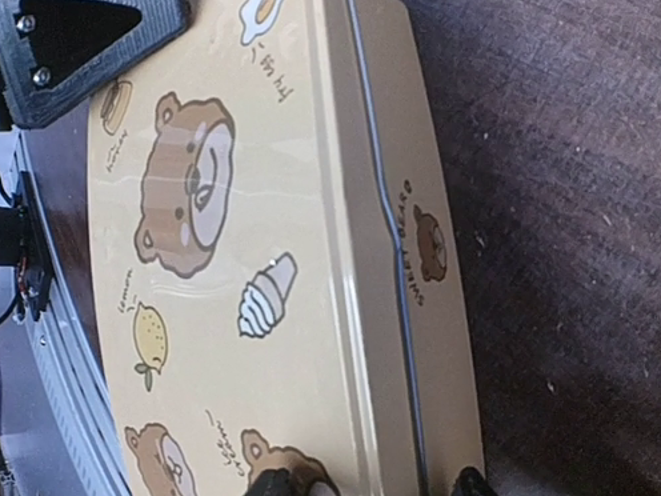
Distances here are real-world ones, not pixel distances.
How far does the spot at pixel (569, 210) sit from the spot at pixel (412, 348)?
Approximately 55 mm
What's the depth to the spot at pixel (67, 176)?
Approximately 349 mm
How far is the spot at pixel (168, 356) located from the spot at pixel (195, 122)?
Approximately 65 mm
